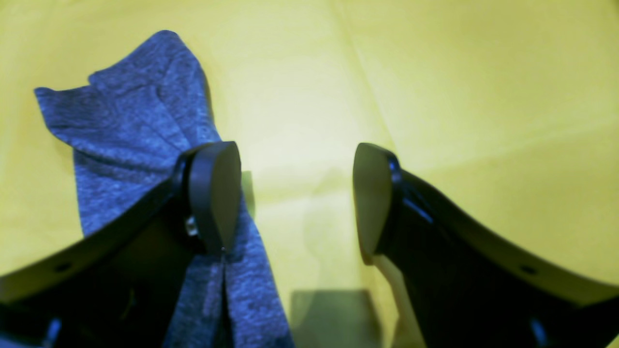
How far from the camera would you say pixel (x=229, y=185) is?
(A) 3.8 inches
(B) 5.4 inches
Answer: (A)
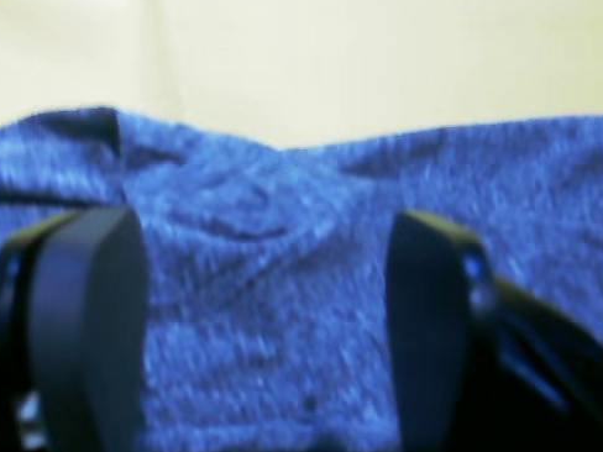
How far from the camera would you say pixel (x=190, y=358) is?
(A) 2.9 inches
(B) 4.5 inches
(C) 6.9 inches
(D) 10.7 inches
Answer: (C)
